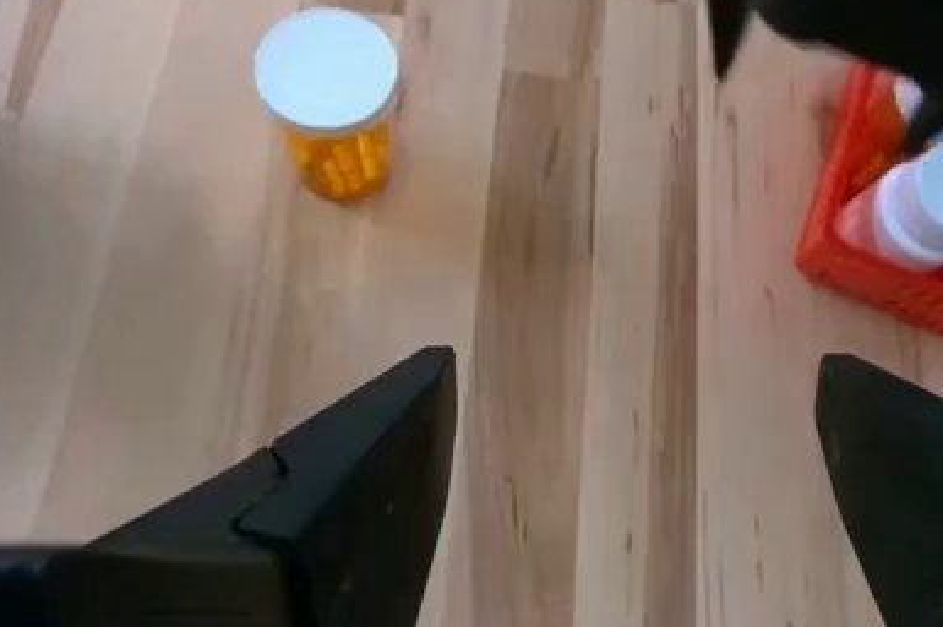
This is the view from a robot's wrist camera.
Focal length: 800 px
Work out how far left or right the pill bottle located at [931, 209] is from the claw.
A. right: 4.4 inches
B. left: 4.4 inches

A

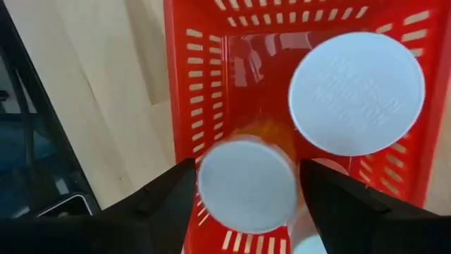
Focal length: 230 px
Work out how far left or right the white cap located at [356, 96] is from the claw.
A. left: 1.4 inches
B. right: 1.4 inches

B

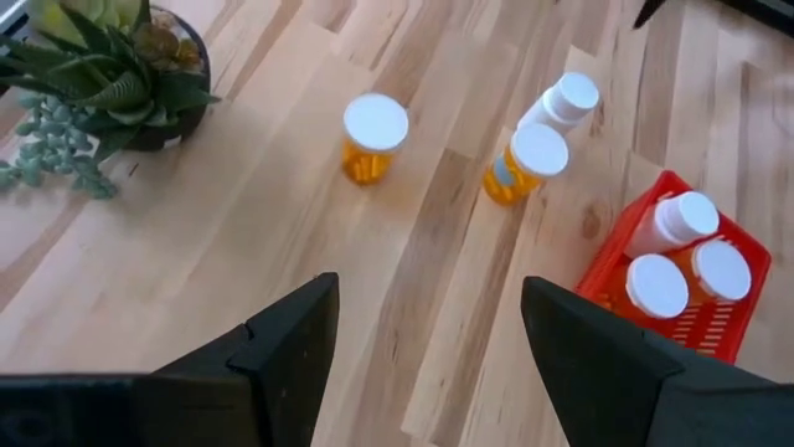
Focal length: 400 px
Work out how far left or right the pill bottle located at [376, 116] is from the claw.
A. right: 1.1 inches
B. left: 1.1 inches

B

